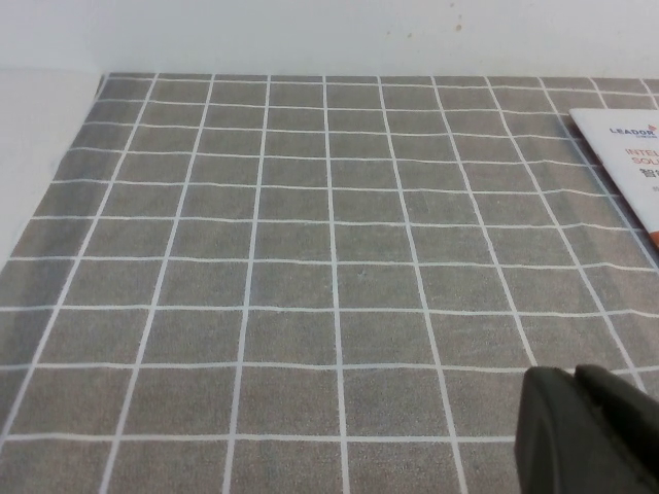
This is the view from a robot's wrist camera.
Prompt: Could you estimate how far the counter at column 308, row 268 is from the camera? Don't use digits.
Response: Three hundred eighty-two millimetres.

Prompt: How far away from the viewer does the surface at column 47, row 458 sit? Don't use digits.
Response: Two hundred seventy-four millimetres.

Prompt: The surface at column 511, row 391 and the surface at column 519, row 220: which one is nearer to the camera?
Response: The surface at column 511, row 391.

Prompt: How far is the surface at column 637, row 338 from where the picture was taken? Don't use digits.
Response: Three hundred fifty-one millimetres.

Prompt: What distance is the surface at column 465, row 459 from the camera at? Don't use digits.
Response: Two hundred eighty-three millimetres.

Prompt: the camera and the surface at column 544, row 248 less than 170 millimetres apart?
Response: No.

